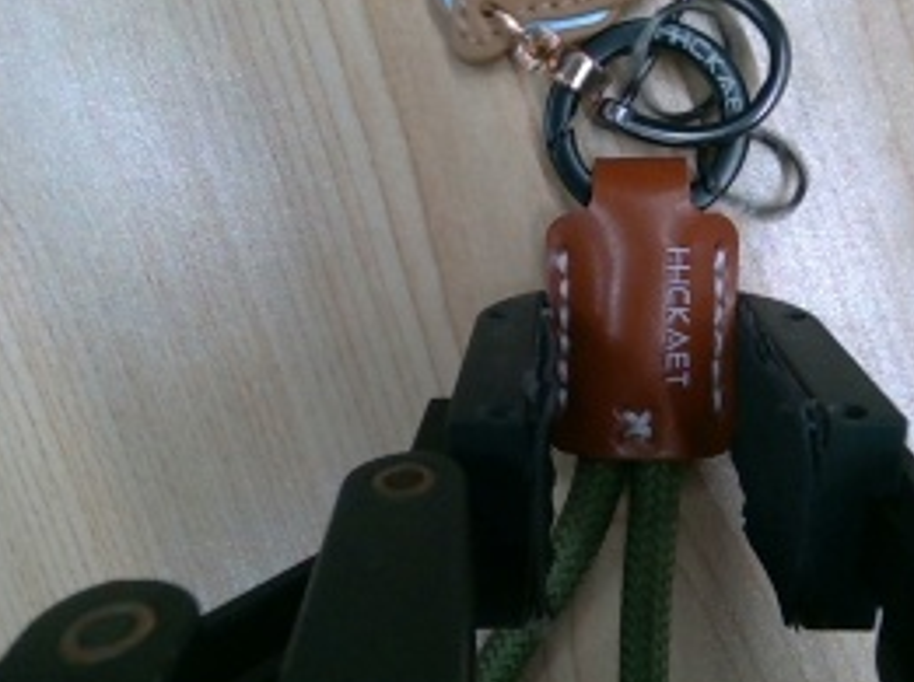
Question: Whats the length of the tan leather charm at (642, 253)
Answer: Around 34 mm long.

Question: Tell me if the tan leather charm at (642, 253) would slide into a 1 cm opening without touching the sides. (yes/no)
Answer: No

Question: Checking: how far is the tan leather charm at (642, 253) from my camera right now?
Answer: 85 mm.

